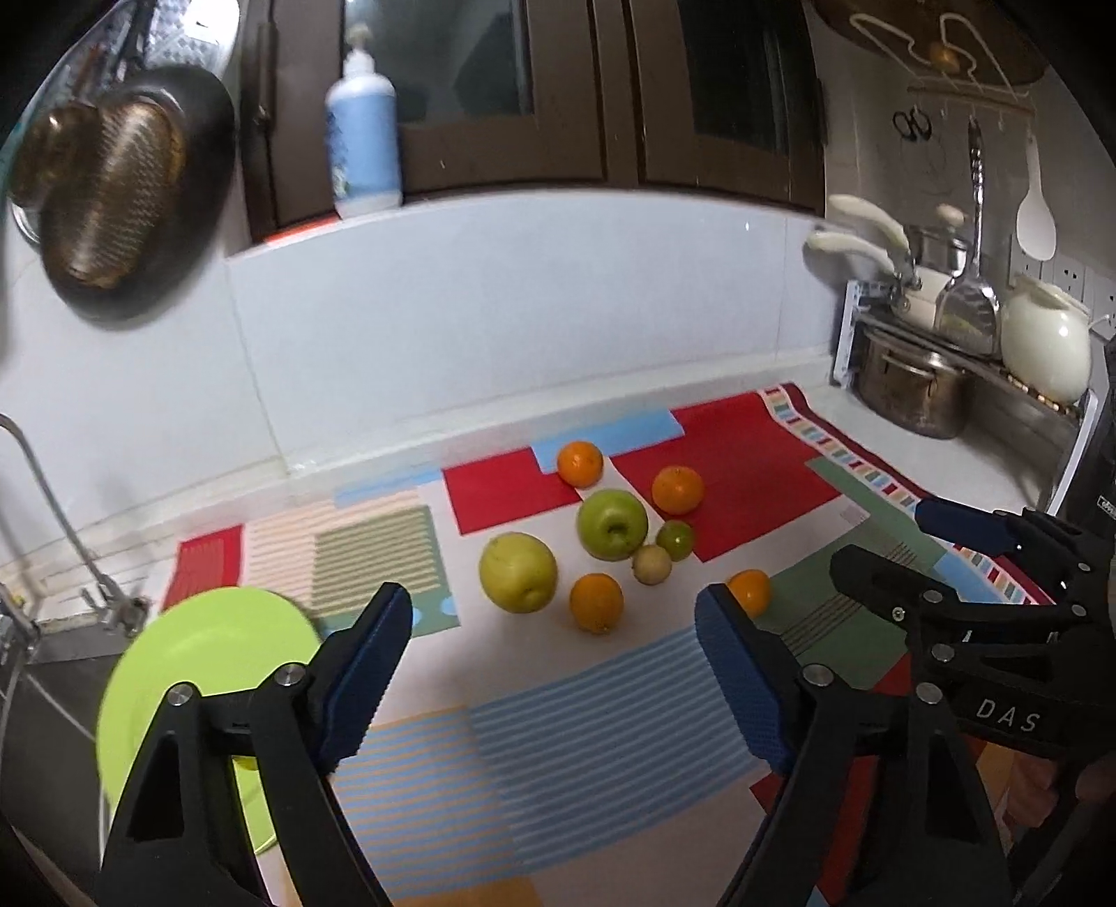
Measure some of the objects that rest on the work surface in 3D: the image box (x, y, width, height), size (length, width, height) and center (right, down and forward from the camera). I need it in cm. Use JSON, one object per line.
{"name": "orange fruit", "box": [569, 573, 55, 61], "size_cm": [2.8, 2.6, 2.8], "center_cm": [2.3, 9.3, 24.2]}
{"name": "green apple", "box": [478, 532, 80, 81], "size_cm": [4.6, 3.3, 4.4], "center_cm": [-2.4, 7.7, 25.7]}
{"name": "small beige fruit", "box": [632, 545, 40, 40], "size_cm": [2.3, 1.6, 2.2], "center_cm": [6.1, 7.6, 27.1]}
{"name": "green apple", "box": [576, 489, 73, 73], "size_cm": [4.7, 2.9, 4.4], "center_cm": [3.7, 5.3, 28.9]}
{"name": "green lime", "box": [656, 520, 39, 42], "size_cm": [2.4, 2.0, 2.4], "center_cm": [8.2, 6.3, 28.7]}

